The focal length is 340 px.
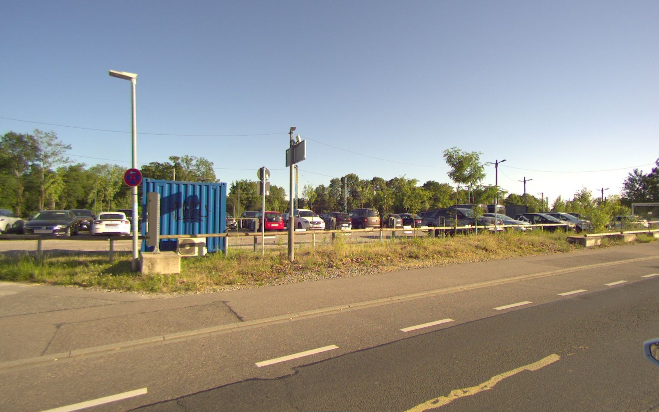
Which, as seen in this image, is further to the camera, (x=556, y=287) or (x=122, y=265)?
(x=122, y=265)

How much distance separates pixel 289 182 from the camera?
9569mm

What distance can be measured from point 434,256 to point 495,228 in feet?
20.5

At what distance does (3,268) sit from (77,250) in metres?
3.26

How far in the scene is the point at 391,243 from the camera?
38.8ft

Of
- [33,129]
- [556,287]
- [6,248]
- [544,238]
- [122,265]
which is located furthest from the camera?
[33,129]

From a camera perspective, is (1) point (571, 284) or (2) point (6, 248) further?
(2) point (6, 248)

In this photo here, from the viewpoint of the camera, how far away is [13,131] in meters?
78.9

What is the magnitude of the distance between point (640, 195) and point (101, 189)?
1931 inches

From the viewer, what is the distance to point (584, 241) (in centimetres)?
1629

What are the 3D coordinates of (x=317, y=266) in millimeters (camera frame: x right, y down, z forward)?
(-397, 1498, 9142)

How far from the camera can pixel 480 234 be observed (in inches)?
562

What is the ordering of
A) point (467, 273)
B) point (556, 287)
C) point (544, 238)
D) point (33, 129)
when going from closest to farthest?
point (556, 287)
point (467, 273)
point (544, 238)
point (33, 129)

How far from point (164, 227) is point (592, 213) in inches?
971

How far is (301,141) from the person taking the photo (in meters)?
8.95

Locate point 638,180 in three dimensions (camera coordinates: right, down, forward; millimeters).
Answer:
(31894, -2770, 35160)

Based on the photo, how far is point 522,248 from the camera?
1362cm

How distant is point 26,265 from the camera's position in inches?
326

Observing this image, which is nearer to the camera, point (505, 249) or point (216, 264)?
point (216, 264)

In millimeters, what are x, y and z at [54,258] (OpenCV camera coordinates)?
(-7950, 1357, 9670)

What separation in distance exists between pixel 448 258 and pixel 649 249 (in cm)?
1115

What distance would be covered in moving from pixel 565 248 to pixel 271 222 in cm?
1742

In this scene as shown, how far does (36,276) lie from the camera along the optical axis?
7.78 meters
